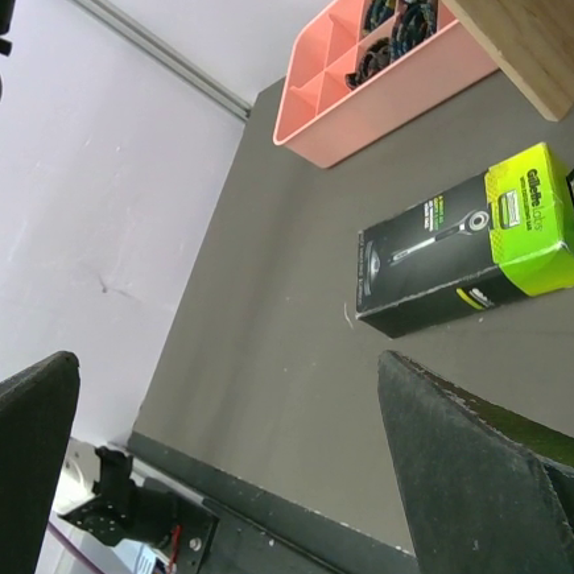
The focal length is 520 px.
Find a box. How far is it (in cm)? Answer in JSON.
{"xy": [499, 240], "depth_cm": 38.4}
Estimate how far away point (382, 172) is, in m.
0.62
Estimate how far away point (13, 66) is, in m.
0.88
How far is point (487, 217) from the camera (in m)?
0.40
